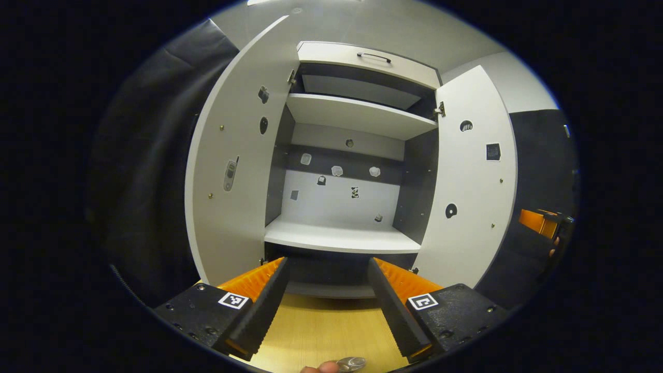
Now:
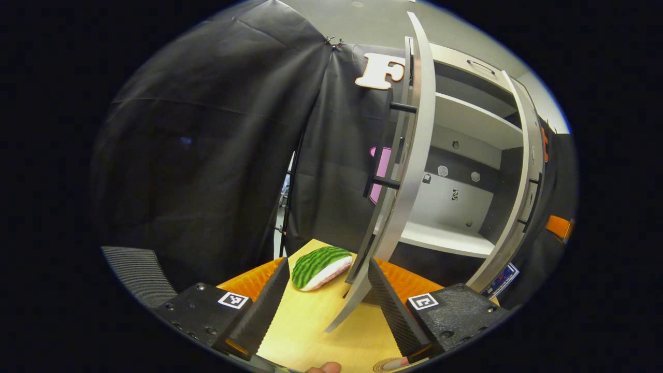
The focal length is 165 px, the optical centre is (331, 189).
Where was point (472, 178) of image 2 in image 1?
[371, 173]
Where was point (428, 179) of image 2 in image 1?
[322, 181]
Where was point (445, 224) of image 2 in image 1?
[349, 222]
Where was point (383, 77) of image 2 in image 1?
hidden
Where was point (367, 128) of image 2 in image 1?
hidden
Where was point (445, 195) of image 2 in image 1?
[343, 194]
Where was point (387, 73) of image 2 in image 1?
hidden
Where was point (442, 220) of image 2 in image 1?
[344, 220]
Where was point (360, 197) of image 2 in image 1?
hidden
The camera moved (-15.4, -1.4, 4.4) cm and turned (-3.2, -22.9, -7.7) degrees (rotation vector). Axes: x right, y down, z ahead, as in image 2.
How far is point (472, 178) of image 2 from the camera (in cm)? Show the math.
Match in image 1: (371, 173)
Lens distortion: too large to triangulate
Estimated depth ≈ 48.1 cm
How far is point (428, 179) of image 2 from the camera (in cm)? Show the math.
Match in image 1: (322, 181)
Lens distortion: too large to triangulate
Estimated depth ≈ 55.9 cm
